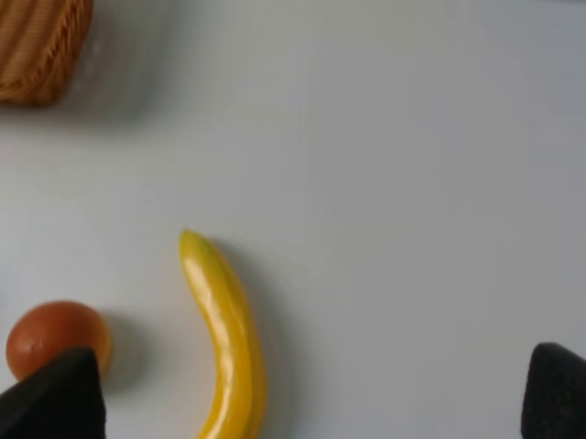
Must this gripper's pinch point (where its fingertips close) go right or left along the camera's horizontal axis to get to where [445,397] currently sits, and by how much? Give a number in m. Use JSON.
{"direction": "right", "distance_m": 0.111}

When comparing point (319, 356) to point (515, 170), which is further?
point (515, 170)

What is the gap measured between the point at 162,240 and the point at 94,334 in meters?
0.100

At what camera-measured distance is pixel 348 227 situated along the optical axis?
471mm

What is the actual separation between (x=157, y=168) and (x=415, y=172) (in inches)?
9.02

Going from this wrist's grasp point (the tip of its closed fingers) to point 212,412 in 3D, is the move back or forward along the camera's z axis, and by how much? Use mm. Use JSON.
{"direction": "forward", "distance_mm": 252}

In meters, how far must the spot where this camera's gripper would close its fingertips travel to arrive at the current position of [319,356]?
0.315

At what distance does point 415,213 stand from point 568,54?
0.249m

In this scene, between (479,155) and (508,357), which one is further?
(479,155)

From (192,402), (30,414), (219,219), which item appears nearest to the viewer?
(30,414)

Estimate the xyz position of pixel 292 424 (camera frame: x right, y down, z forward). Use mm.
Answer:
(1, 147, 405)

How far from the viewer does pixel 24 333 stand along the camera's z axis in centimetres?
37.6

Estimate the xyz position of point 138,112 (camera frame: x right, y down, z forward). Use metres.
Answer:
(-0.141, -0.102, 0.512)

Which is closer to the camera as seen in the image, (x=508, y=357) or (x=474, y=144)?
(x=508, y=357)

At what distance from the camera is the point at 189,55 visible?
0.543 meters

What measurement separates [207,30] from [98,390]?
0.498 metres

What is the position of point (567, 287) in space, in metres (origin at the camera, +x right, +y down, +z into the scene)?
(0.225, 0.053, 0.455)

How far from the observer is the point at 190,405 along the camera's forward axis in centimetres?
40.8

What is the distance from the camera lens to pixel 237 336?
0.388m

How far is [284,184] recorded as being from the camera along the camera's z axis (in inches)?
19.12

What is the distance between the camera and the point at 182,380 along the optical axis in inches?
16.35

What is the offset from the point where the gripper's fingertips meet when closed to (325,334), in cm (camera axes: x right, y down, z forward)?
(2.2, 5.7, 31.3)

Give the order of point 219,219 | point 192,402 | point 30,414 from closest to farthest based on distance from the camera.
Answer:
point 30,414
point 192,402
point 219,219

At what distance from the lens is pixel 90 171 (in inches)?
19.09

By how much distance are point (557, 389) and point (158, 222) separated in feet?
1.299

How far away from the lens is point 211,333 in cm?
39.6

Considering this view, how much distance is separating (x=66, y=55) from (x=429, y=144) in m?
0.325
